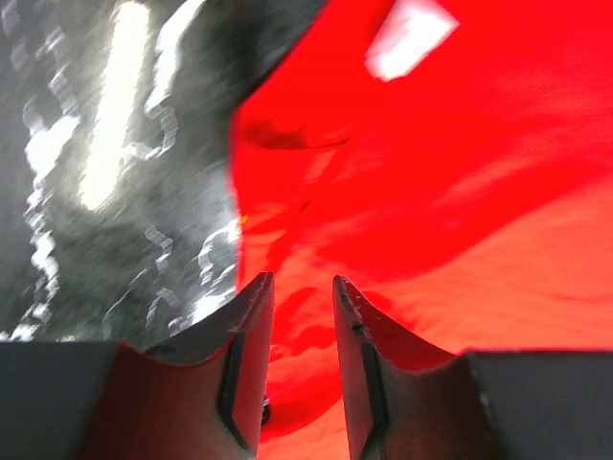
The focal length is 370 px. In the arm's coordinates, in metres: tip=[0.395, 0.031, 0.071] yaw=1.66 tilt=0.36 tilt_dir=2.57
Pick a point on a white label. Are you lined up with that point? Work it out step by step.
White label: at (418, 24)
Where the gripper would land: (279, 210)
Error right in the image ≈ 0.049 m
Error up in the image ≈ 0.089 m
Image right, in the arm's axes = (cos(yaw), sin(yaw)) = (cos(1.66), sin(1.66)) = (-0.089, 0.996)
Image up, in the arm's axes = (-sin(yaw), cos(yaw)) = (-0.996, -0.089)
Move = error right × image right + error up × image up = 0.049 × (-0.089, 0.996) + 0.089 × (-0.996, -0.089) = (-0.093, 0.041) m
Target = tip + move = (0.395, 0.031) + (-0.093, 0.041) = (0.302, 0.072) m
Length of the move = √((-0.093)² + 0.041²) = 0.102 m
Lined up (within 0.02 m)? 0.102 ≥ 0.02, so no
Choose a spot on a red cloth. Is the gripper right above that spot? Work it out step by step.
Red cloth: at (447, 186)
Where the gripper would land: (279, 210)
Error right in the image ≈ 0.094 m
Error up in the image ≈ 0.008 m
Image right, in the arm's axes = (cos(yaw), sin(yaw)) = (cos(1.66), sin(1.66)) = (-0.089, 0.996)
Image up, in the arm's axes = (-sin(yaw), cos(yaw)) = (-0.996, -0.089)
Move = error right × image right + error up × image up = 0.094 × (-0.089, 0.996) + 0.008 × (-0.996, -0.089) = (-0.016, 0.093) m
Target = tip + move = (0.395, 0.031) + (-0.016, 0.093) = (0.379, 0.124) m
Length of the move = √((-0.016)² + 0.093²) = 0.094 m
Lined up (within 0.02 m)? 0.094 ≥ 0.02, so no
